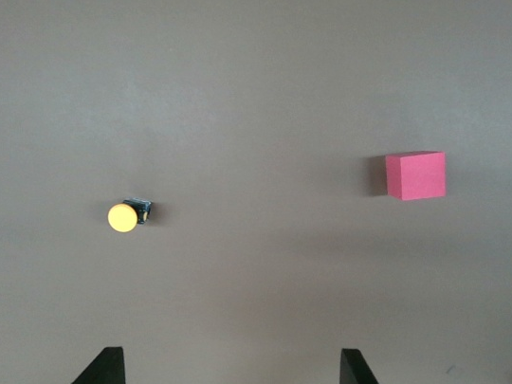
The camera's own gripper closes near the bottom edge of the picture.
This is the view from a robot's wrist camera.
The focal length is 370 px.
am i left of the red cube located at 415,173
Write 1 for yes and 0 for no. 1
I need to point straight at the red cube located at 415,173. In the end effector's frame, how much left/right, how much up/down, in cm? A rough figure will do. Right 22 centimetres, up 11 centimetres.
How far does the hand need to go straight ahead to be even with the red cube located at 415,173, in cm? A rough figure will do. 34 centimetres.
